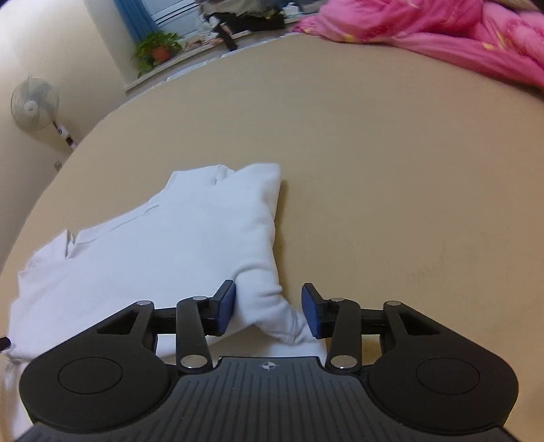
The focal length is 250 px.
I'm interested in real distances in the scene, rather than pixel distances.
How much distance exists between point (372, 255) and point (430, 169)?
0.129 metres

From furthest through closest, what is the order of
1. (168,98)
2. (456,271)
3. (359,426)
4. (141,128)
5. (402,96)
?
(168,98) → (141,128) → (402,96) → (456,271) → (359,426)

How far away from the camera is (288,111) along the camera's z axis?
0.391 m

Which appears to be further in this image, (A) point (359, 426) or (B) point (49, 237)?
(B) point (49, 237)

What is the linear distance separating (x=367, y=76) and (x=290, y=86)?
162mm

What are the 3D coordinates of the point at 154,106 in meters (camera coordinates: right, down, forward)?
(-0.386, -0.410, 0.733)

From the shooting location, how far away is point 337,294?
18.0 centimetres

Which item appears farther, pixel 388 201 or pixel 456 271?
pixel 388 201

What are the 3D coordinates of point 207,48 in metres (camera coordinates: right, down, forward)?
(-0.436, -1.276, 1.449)

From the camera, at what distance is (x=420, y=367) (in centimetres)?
5.0

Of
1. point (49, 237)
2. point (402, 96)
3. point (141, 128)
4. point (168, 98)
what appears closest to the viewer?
point (402, 96)

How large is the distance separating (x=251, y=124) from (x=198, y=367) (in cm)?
39.5

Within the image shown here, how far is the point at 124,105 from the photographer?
40.73 inches

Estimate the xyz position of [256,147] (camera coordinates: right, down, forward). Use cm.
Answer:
(-1.6, -11.1, 34.2)

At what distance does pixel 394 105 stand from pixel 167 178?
0.369 meters

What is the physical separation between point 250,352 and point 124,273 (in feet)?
0.447

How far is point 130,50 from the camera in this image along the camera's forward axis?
1.566 m

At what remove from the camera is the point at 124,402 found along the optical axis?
0.039 meters

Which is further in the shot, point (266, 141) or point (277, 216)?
point (266, 141)

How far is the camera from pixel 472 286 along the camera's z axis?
14.3 cm

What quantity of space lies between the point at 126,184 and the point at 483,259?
0.513 metres

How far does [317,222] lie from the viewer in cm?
22.8

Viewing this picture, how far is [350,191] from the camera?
0.240m
